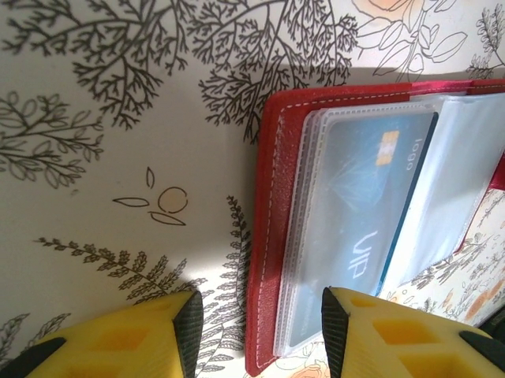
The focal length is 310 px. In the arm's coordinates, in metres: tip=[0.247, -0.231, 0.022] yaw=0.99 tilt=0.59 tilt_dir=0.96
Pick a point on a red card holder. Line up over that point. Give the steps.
Red card holder: at (288, 108)
Going straight down, the gripper lands at: (256, 297)
Offset right in the picture ≈ 0.008 m
Offset up in the picture ≈ 0.058 m
Picture right, in the arm's axes = (cos(yaw), sin(yaw)) = (cos(0.99), sin(0.99)) = (0.549, 0.836)
Picture up, in the arm's axes = (-sin(yaw), cos(yaw)) = (-0.836, 0.549)
Move = offset right × picture right + offset up × picture up = 0.008 × (0.549, 0.836) + 0.058 × (-0.836, 0.549) = (-0.044, 0.039) m
New position = tip + move = (0.247, -0.231) + (-0.044, 0.039) = (0.203, -0.192) m
Distance to move = √((-0.044)² + 0.039²) = 0.059 m
Lined up to begin with (within 0.02 m)? 0.059 ≥ 0.02, so no
